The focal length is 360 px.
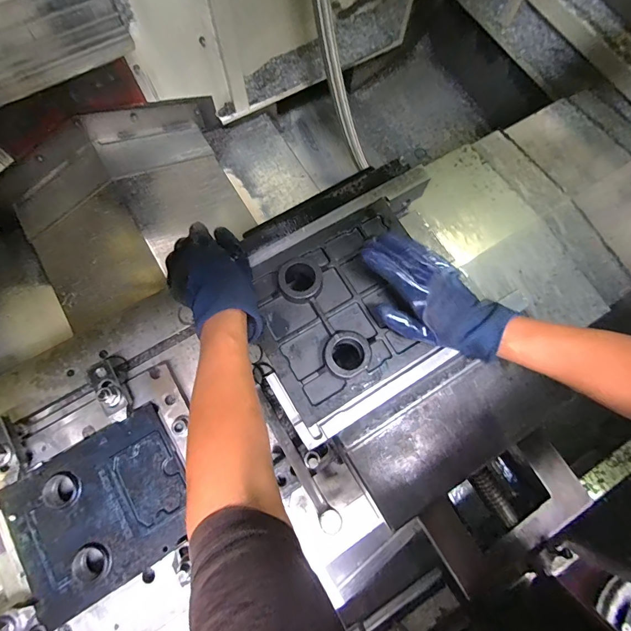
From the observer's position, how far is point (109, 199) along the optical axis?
3.157 ft

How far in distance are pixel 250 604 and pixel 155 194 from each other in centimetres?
104.0

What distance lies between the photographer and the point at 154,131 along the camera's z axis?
1.072 m

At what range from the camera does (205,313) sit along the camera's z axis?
42.1 centimetres

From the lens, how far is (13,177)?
0.983m

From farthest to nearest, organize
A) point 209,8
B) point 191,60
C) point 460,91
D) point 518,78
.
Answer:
point 460,91 > point 518,78 > point 191,60 > point 209,8

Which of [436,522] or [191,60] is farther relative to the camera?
[191,60]

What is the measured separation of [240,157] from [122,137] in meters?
0.347

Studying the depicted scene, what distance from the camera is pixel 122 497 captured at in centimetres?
53.8

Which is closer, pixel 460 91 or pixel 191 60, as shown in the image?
pixel 191 60

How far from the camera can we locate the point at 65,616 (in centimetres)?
48.9

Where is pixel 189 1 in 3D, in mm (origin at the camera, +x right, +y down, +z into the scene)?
(-295, -730, 839)

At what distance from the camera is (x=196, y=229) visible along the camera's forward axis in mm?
466

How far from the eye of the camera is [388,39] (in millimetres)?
1203

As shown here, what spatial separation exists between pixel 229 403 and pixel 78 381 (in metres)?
0.470

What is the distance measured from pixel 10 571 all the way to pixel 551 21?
1.617 m

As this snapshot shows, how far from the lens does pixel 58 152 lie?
98.1 centimetres

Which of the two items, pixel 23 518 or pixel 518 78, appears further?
pixel 518 78

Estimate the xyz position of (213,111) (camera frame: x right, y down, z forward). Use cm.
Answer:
(-32.0, -63.7, 112.1)

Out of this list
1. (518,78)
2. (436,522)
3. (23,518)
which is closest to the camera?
(436,522)

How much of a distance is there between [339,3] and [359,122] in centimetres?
36.7

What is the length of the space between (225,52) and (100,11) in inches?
14.61

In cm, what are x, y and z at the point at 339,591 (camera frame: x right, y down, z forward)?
(5.0, 58.5, 76.3)
